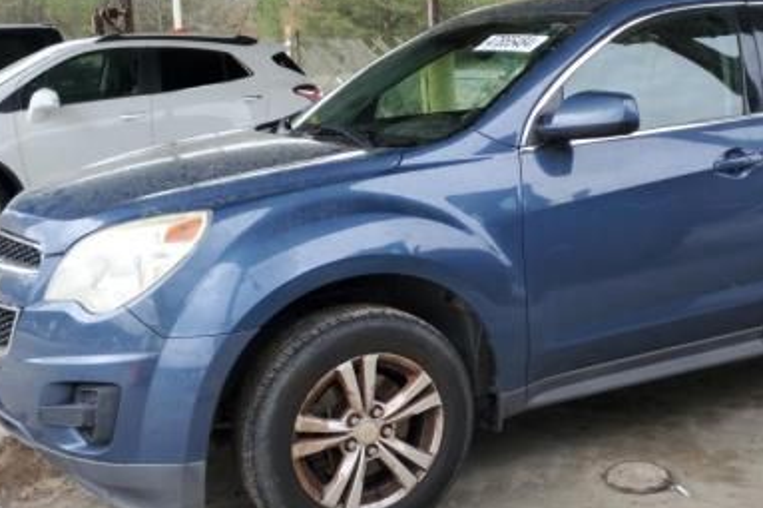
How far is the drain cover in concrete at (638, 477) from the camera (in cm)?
372.9
